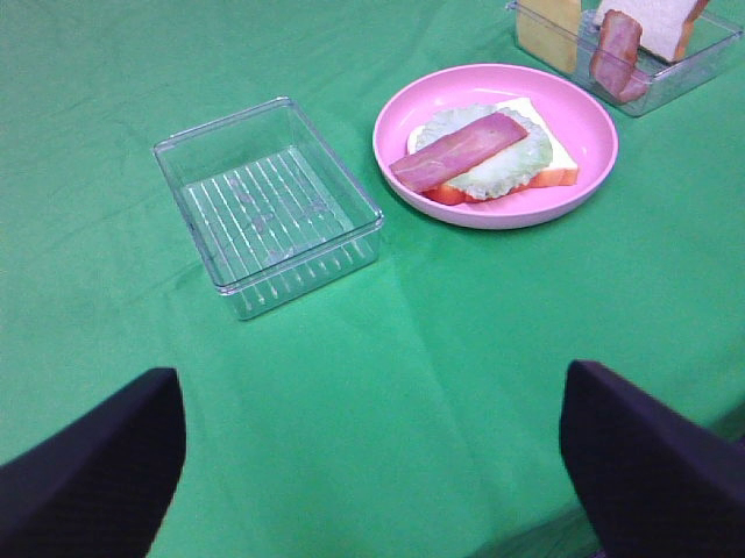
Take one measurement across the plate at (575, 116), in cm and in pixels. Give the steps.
Physical size ≈ 20.7 cm
Edges: (374, 146), (617, 146)
Apparent size = 617 − 374 = 243 px
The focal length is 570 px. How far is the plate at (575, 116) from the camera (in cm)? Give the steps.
Distance from the camera = focal length × physical size / apparent size = 570 × 20.7 / 243 = 48.6 cm
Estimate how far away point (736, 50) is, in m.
0.620
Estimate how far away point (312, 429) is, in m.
0.377
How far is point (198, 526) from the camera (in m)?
0.343
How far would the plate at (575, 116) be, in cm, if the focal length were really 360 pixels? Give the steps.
Distance from the camera = focal length × physical size / apparent size = 360 × 20.7 / 243 = 30.7 cm
